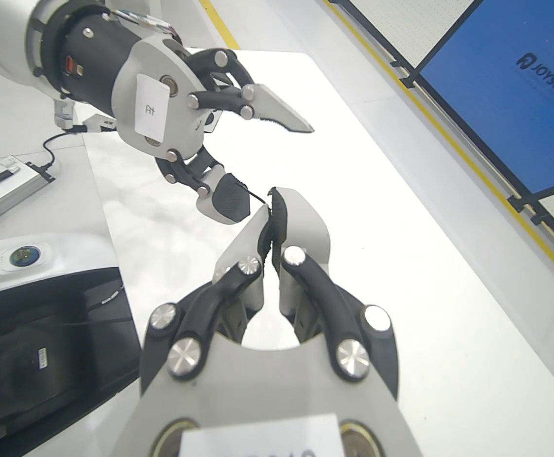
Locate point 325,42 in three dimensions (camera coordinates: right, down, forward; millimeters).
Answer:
(414, -1578, 1632)

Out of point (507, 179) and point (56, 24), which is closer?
point (56, 24)

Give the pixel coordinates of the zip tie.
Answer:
(258, 200)

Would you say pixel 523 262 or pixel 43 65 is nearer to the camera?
pixel 43 65

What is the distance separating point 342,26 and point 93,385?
107.22 inches

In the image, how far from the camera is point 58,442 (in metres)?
0.624

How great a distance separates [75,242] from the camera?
1.735ft

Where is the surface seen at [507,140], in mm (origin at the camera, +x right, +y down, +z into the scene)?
(1605, -615, 1362)

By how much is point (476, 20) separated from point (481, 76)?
0.365 m

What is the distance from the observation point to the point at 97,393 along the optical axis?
1.673 feet

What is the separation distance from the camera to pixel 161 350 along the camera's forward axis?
7.0 centimetres

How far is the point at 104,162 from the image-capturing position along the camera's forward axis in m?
0.326

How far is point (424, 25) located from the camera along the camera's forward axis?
1515mm

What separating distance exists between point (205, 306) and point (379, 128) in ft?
5.729

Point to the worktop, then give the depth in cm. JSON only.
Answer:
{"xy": [399, 255], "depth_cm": 40.7}

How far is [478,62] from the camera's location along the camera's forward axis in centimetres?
132.5

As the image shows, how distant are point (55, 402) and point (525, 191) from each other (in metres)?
2.413

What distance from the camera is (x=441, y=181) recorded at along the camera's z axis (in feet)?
4.628

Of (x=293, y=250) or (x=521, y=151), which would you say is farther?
(x=521, y=151)
